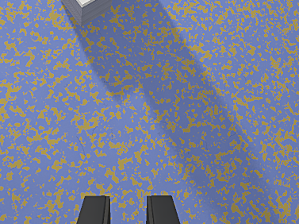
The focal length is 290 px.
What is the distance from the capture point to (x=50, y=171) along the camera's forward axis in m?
0.196

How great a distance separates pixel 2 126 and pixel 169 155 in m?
0.124

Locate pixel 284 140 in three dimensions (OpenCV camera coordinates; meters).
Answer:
(0.115, 0.024, 0.250)

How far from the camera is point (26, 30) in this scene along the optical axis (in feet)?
0.698

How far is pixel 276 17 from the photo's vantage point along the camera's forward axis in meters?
0.275

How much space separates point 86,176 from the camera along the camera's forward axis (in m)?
0.202

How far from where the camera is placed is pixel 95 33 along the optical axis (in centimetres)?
22.6

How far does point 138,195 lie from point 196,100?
9.0 centimetres

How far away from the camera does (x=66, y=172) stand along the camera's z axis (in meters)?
0.199

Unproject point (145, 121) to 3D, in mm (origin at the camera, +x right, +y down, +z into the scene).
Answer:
(-3, 8, 222)

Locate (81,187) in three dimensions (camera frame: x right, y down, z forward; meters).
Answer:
(-0.049, 0.054, 0.199)

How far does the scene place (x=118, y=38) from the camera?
0.230m

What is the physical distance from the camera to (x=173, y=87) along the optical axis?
9.20 inches

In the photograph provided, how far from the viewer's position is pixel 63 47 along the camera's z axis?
217mm
